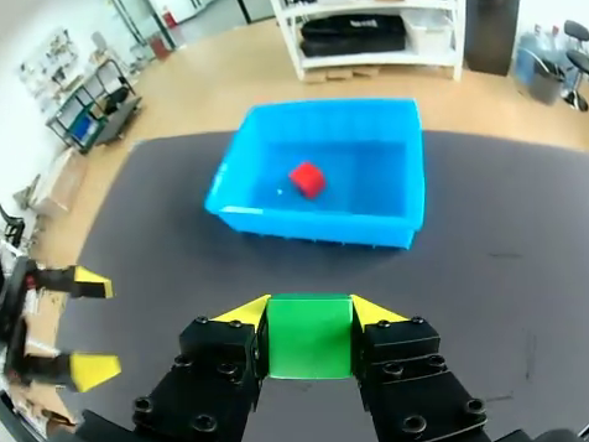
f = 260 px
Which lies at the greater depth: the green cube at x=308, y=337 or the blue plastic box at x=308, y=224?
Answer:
The blue plastic box
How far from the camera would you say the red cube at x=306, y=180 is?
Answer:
~307 millimeters
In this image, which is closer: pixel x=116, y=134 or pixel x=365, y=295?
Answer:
Pixel x=365, y=295
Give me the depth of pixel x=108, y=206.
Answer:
~474 millimeters
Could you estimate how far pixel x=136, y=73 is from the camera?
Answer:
~3126 millimeters
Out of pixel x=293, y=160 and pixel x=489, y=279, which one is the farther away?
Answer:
Pixel x=293, y=160
